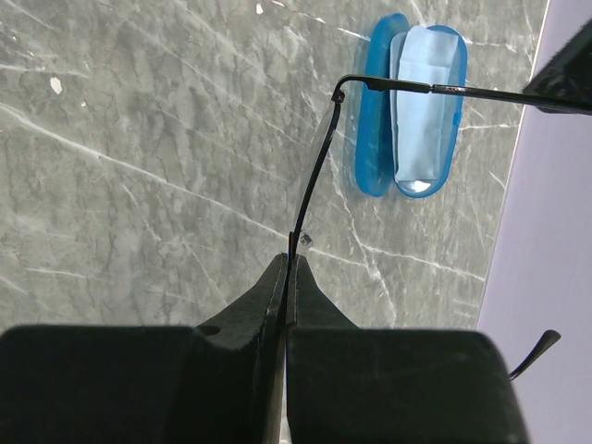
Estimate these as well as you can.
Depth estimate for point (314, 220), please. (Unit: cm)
Approximately 33.5cm
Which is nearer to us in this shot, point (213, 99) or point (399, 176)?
Point (213, 99)
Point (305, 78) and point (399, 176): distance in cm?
Approximately 13.4cm
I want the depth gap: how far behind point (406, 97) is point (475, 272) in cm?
Approximately 20.9cm
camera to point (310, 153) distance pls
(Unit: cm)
Approximately 31.3cm
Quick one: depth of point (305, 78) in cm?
Approximately 29.5cm
